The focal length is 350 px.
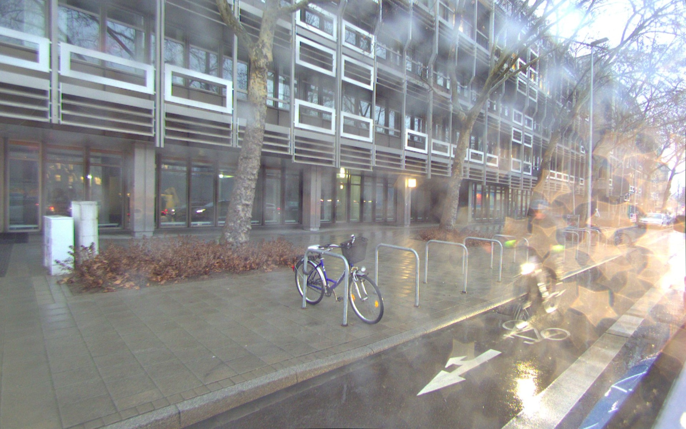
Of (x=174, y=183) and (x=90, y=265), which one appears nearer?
(x=90, y=265)

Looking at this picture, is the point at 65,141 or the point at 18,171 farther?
the point at 18,171

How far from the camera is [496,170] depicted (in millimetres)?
27562

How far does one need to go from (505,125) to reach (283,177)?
18.1 metres

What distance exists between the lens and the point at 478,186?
29836mm

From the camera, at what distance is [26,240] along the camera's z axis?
9.99m

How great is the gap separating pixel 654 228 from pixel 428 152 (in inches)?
892

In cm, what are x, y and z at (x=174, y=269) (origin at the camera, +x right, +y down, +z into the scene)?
(-304, 105, 658)

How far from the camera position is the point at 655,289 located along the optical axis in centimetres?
691

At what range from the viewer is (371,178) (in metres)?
24.5

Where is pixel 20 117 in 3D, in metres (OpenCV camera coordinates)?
(-7.78, -2.19, 8.68)

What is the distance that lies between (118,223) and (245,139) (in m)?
8.81

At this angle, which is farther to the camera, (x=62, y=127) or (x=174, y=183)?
(x=174, y=183)

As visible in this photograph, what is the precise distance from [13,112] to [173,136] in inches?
149

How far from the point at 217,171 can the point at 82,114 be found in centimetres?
701

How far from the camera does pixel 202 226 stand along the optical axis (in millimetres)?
16119

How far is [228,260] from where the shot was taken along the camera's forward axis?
710 cm

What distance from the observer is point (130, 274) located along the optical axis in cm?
611

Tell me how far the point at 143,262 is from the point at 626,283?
31.5 ft

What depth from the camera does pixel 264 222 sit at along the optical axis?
20813mm

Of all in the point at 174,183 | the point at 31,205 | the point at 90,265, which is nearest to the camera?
the point at 90,265

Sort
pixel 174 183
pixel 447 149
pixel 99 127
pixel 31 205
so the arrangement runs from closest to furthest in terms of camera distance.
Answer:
pixel 99 127, pixel 31 205, pixel 447 149, pixel 174 183

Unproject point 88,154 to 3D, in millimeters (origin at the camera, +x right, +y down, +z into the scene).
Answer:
(-9253, -1980, 13151)
